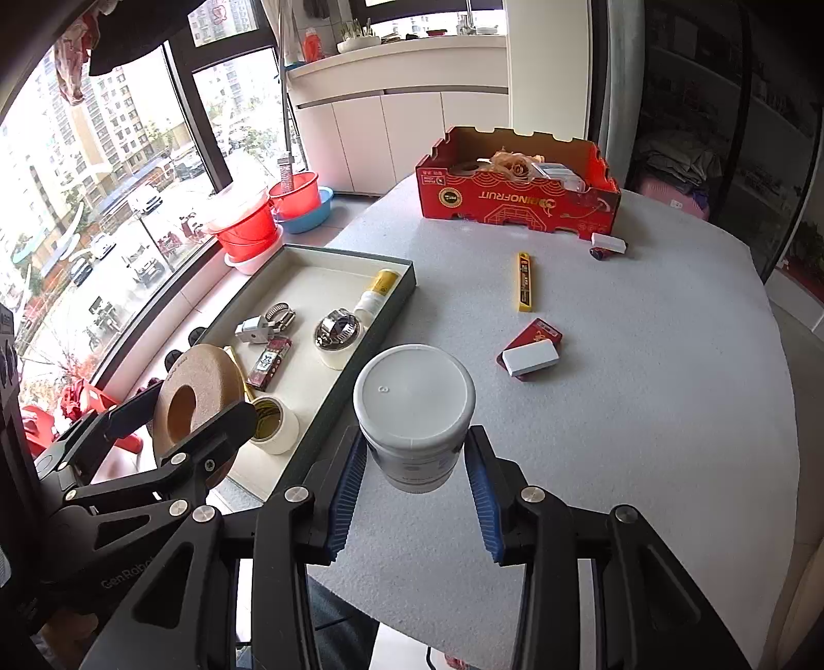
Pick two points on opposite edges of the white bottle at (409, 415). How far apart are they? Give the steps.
Physical span ≈ 3.7 cm
Edge pixels: (353, 396), (465, 435)
Apparent span = √((465 - 353)² + (435 - 396)²) = 119 px
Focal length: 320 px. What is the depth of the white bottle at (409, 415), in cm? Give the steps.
Distance from the camera = focal length × physical span / apparent span = 320 × 3.7 / 119 = 9.9 cm
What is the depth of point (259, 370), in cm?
30.5
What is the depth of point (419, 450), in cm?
8.9
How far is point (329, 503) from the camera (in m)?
0.07
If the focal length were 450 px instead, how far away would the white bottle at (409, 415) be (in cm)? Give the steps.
Distance from the camera = focal length × physical span / apparent span = 450 × 3.7 / 119 = 14.0 cm
